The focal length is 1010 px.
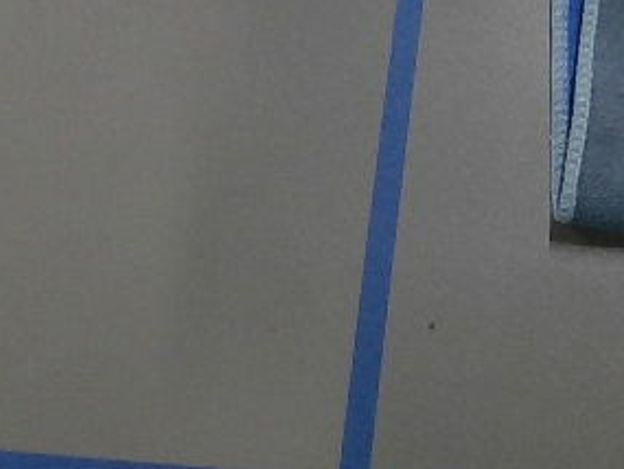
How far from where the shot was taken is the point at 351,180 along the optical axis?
35.9 cm

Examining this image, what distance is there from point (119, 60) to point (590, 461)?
0.221 m

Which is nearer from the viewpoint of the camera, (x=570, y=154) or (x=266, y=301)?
(x=570, y=154)

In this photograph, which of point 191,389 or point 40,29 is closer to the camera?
point 191,389

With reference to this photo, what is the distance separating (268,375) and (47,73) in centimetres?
14.2

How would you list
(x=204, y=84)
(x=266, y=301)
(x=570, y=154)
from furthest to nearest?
(x=204, y=84)
(x=266, y=301)
(x=570, y=154)

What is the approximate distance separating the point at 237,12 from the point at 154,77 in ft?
0.128

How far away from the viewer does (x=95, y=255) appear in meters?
0.369

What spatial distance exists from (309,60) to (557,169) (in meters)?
0.100

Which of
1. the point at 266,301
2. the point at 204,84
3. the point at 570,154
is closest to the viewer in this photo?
the point at 570,154

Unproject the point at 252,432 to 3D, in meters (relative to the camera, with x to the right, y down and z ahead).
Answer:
(-0.019, 0.065, 0.342)

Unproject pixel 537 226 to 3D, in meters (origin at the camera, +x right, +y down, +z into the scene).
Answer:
(0.077, -0.003, 0.342)

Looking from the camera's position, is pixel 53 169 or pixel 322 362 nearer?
pixel 322 362

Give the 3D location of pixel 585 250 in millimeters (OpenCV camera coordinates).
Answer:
(93, 6, 336)

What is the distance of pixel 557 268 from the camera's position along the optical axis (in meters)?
0.337

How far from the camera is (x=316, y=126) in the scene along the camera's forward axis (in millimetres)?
367

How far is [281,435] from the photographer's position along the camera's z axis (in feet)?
1.115

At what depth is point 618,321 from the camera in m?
0.329

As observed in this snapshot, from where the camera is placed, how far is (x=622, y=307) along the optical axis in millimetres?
329

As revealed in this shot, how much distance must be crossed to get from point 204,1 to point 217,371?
139 mm

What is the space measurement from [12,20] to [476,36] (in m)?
0.175

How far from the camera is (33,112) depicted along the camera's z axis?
0.388 meters

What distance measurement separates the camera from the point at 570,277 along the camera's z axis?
1.100 feet
